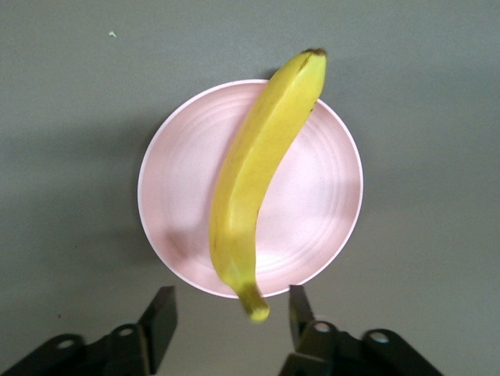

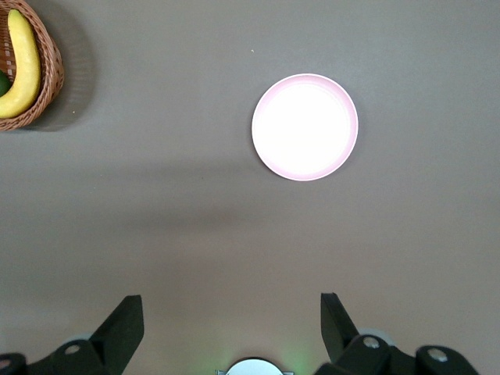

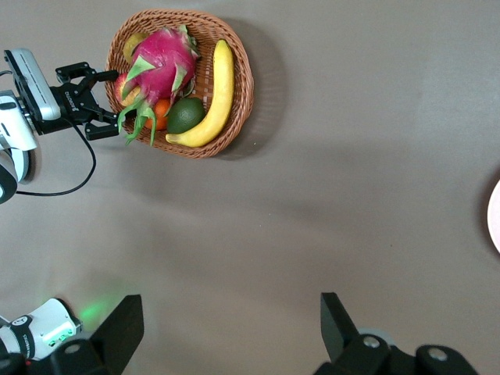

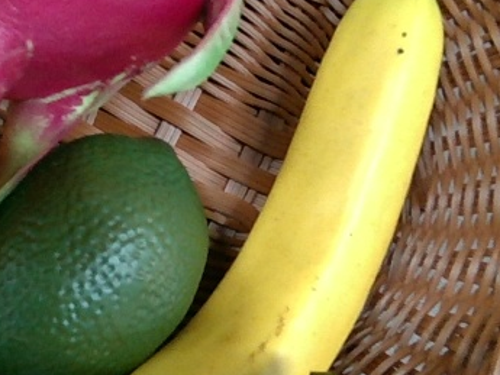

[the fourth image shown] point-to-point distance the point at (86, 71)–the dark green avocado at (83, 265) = 47 millimetres
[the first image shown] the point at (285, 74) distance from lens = 212 millimetres
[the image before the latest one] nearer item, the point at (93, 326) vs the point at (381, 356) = The point at (381, 356)
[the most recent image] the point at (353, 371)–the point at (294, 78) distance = 110 millimetres
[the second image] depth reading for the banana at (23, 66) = 531 millimetres
